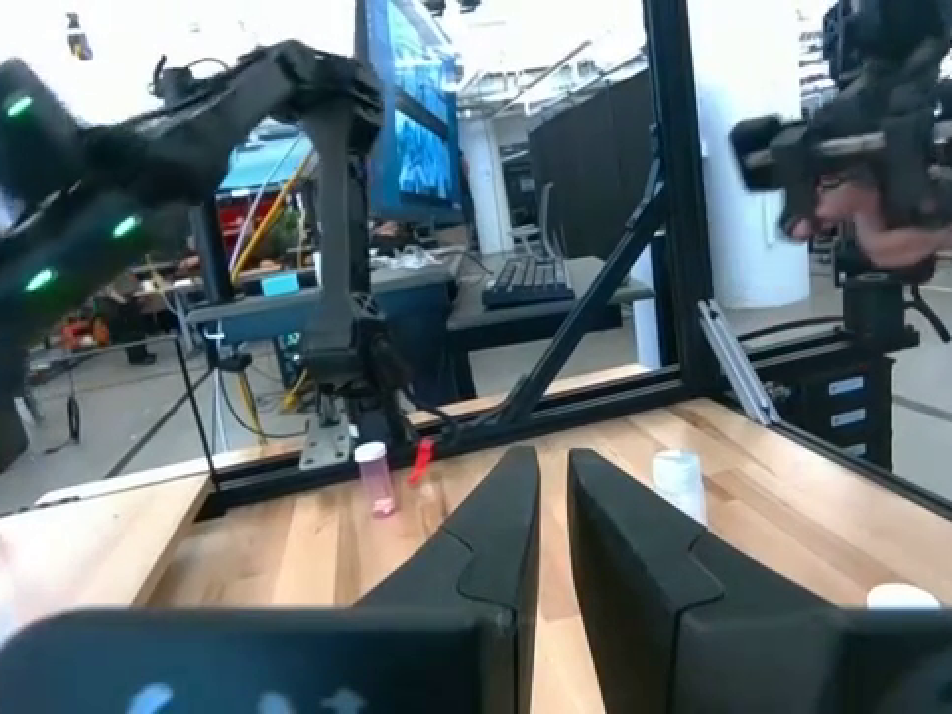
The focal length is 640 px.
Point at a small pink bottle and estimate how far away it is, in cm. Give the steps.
Pixel: (373, 453)
Opposite edges: (368, 442), (381, 517)
Span in the image = sqrt((381 - 368)**2 + (517 - 442)**2) = 76 px
Physical span ~ 6.9 cm
Depth = focal length * physical span / span in the image = 640 * 6.9 / 76 = 58.1 cm
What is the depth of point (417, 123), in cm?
118.7
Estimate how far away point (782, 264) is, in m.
3.824
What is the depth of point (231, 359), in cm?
118.6
